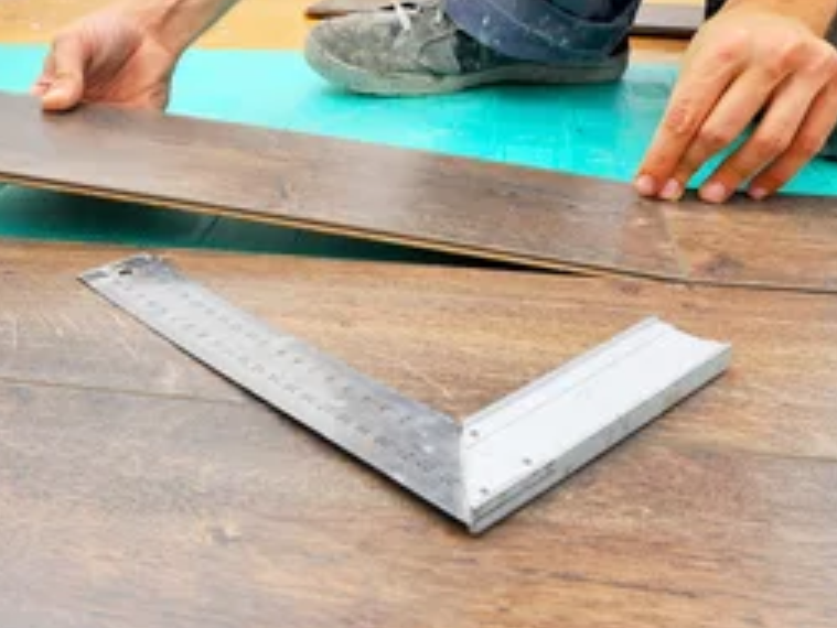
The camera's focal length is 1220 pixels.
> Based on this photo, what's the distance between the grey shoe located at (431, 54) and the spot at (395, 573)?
approx. 0.66 m
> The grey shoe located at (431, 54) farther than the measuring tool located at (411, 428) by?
approx. 0.51 m
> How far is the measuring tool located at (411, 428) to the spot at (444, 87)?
approx. 0.58 m
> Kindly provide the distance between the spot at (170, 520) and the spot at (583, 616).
approx. 0.16 m
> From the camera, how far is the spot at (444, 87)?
approx. 1.03 m
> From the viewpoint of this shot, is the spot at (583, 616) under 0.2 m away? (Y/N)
N
